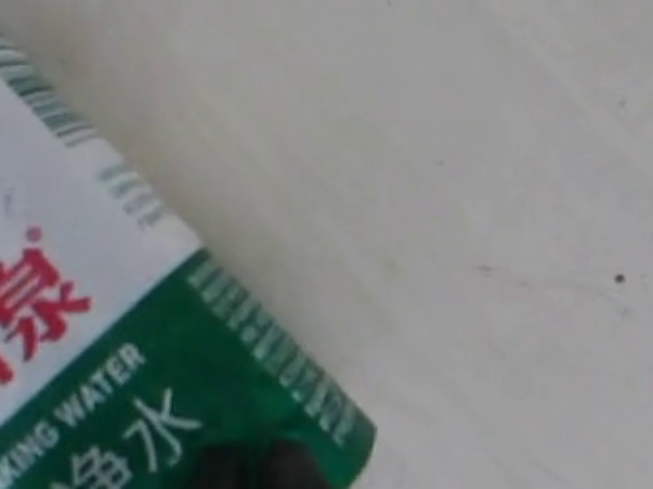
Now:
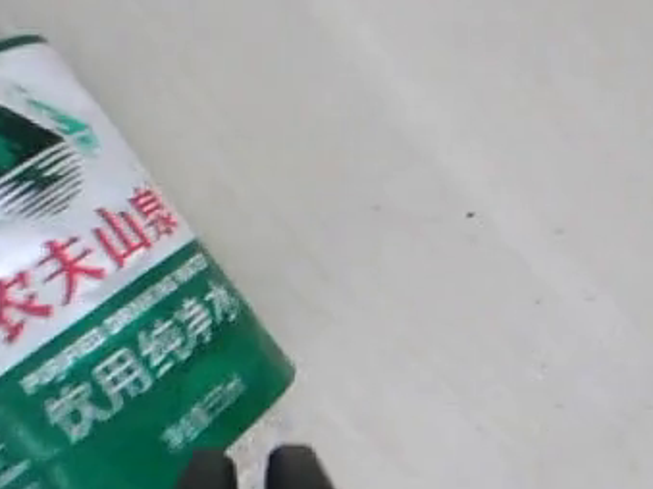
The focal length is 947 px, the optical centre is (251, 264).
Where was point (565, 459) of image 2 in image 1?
out of view
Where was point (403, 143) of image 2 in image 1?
[541, 147]
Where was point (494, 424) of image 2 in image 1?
out of view
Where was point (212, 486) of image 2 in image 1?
on the gripper
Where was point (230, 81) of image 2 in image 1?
[282, 62]
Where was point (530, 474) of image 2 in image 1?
out of view
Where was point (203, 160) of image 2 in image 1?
[245, 177]
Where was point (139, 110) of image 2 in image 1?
[153, 107]
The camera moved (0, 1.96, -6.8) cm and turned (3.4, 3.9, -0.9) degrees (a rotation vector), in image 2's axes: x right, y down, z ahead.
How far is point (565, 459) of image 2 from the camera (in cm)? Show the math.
Same point in image 1: out of view, so can't triangulate
Depth ≈ 22.6 cm
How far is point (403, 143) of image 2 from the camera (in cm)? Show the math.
Same point in image 1: (541, 147)
Lens distortion: small
Corrected for the turn = (541, 147) rotated by (-3.4, -3.9, 0.9) degrees = (472, 209)
Disparity in x = 472 - 403 = 69 px
Pixels from centre = 472 - 251 = 221 px
Depth = (focal length · move right - pixels from centre · move ahead) / disparity = (947 · 0 - 221 · (-6.8)) / 69 = (0 - (-1502.8)) / 69 = 1502.8 / 69 = 21.8 cm
